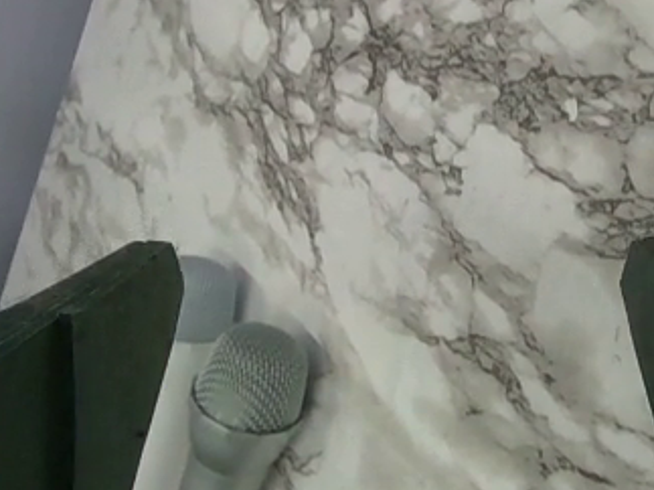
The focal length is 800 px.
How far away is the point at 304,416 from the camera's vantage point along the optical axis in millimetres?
367

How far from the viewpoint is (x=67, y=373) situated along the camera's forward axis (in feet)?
0.366

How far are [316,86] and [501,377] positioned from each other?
0.559 feet

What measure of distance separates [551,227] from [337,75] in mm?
145

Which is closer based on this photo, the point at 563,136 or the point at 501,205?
the point at 563,136

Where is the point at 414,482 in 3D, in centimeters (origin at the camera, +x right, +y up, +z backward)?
(3.4, -8.9, -31.0)

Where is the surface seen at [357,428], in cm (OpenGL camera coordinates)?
(1.3, -7.4, -33.8)

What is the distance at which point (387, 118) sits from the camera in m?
0.335

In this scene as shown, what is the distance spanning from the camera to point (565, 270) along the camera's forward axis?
0.848 feet

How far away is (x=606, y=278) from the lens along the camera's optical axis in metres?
0.246

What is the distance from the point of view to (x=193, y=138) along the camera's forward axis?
47.3 centimetres

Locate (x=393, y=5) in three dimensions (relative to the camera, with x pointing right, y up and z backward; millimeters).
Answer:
(29, 104, -337)

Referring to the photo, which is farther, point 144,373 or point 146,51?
point 146,51

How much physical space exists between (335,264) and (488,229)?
0.298 ft

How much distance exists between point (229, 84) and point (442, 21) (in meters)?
0.165

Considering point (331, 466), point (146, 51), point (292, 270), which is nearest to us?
point (331, 466)

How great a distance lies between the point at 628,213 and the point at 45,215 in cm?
51.9

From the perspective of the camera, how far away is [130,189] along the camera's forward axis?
536 millimetres

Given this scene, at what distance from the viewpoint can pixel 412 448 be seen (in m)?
0.312

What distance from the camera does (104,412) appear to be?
0.124 meters

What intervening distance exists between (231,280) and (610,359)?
0.689ft

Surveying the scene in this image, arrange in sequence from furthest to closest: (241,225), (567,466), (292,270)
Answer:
(241,225) → (292,270) → (567,466)

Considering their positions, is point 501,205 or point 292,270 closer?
point 501,205
